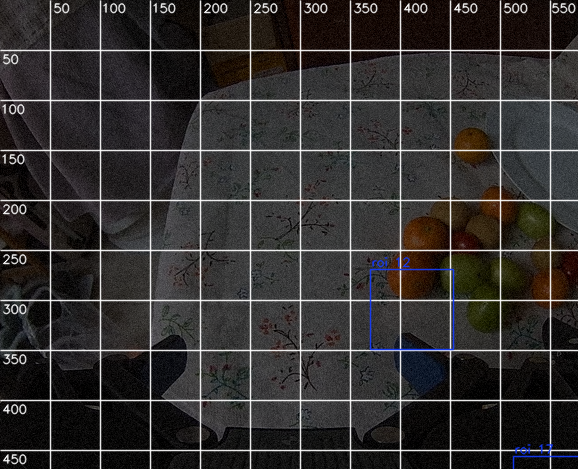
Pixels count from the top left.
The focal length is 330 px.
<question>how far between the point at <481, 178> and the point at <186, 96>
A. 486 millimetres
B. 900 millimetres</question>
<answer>A.</answer>
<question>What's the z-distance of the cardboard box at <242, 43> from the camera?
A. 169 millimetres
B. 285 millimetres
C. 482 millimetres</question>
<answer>C.</answer>
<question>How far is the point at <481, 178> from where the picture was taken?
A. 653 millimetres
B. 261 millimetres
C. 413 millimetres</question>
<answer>B.</answer>
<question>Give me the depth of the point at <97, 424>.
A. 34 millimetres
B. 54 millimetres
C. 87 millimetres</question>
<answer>B.</answer>
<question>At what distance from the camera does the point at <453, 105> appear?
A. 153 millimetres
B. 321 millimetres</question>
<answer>B.</answer>
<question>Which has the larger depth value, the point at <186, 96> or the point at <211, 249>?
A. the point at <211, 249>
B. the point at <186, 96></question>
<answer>B.</answer>
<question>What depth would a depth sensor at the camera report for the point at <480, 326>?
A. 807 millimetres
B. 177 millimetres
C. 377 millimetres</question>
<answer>B.</answer>
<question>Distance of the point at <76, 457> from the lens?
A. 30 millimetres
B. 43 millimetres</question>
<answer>B.</answer>
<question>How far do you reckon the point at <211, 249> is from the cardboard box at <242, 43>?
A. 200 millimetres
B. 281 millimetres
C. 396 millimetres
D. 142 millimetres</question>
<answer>C.</answer>
